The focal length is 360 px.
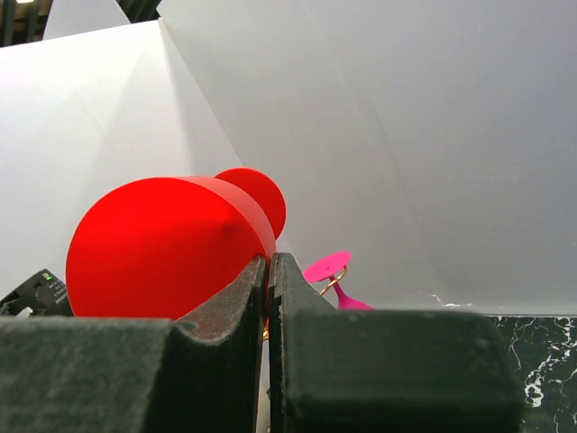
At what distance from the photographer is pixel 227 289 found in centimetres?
10.0

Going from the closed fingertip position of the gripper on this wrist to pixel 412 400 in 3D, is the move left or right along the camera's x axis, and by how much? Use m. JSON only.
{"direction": "right", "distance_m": 0.018}

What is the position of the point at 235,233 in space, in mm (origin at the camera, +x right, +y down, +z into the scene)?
(-20, 5, 130)

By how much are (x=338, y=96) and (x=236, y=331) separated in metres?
0.743

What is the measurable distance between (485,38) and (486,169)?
0.712 ft

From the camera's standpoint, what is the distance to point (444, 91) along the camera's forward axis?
2.039 ft

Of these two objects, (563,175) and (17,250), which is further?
(17,250)

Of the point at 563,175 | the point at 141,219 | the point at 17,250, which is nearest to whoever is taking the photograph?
the point at 141,219

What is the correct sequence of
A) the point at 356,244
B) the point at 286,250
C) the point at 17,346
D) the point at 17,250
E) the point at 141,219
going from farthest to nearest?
the point at 286,250 > the point at 356,244 > the point at 17,250 > the point at 141,219 > the point at 17,346

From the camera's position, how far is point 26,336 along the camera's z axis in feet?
0.104

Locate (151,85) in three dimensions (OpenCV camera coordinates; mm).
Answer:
(-339, -332, 869)

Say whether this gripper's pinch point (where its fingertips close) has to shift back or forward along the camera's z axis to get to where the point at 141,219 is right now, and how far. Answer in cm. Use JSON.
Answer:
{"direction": "back", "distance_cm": 1.9}

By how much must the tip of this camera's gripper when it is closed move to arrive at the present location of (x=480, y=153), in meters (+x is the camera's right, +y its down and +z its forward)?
(0.352, -0.135, 0.481)

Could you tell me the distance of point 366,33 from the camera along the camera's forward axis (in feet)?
2.144

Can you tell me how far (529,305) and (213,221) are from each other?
768mm

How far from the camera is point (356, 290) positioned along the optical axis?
98.2 cm

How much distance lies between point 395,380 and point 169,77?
3.291ft

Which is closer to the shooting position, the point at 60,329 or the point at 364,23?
the point at 60,329

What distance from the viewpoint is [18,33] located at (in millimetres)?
2469

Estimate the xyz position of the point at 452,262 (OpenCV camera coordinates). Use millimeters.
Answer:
(353, 91, 765)

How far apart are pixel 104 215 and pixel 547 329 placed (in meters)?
0.755

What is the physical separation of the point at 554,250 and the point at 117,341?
76.9cm

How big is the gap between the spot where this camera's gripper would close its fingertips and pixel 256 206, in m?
0.024

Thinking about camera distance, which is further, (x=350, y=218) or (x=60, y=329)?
(x=350, y=218)

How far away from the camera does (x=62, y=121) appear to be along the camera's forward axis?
0.730 m

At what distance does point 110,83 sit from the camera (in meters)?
0.806

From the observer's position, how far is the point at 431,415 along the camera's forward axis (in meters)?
0.028
